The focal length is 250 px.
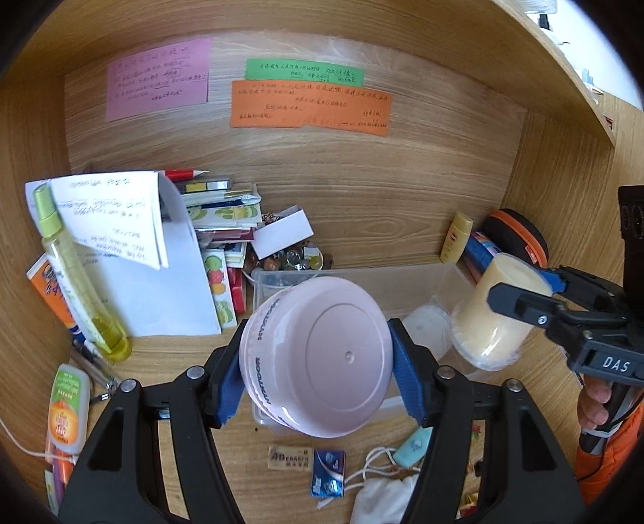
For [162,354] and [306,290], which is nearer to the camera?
[306,290]

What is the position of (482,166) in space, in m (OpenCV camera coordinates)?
(0.303, -0.177, 0.372)

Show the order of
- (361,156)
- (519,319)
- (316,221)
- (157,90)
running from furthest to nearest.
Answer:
(316,221)
(361,156)
(157,90)
(519,319)

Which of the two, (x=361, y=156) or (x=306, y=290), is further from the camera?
(x=361, y=156)

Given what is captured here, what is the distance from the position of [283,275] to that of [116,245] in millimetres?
175

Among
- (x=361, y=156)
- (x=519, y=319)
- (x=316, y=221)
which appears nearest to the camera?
(x=519, y=319)

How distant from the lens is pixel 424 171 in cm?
35.9

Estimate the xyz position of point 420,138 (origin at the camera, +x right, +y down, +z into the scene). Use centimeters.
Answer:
(15.0, -18.5, 32.1)

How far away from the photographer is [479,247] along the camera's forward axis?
38.7cm

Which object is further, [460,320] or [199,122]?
[199,122]

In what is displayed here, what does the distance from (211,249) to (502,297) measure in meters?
0.25

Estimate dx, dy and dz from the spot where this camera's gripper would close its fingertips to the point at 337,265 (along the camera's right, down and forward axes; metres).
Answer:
(0.026, -0.026, 0.283)

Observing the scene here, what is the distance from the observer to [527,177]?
34.9cm

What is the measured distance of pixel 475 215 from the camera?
43.7cm

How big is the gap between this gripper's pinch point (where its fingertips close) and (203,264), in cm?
14.5

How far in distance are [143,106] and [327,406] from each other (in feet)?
1.15

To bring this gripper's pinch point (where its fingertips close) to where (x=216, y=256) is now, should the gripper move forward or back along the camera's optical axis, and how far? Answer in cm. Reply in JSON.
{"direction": "forward", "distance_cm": 10.2}

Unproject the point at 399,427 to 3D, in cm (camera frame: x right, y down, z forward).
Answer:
(7.8, 17.0, 20.1)

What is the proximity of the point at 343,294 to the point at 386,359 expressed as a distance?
34 millimetres

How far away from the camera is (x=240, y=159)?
287 millimetres

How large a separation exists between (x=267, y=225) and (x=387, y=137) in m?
0.21

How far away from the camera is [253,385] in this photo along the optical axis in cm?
7.0

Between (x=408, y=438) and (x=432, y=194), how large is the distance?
36.7 cm

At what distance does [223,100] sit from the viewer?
23.4 centimetres

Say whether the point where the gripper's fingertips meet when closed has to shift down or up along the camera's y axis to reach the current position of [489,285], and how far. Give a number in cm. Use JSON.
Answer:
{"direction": "up", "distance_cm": 1.8}

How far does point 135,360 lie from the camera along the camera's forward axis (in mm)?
219

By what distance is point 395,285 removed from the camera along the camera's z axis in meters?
0.31
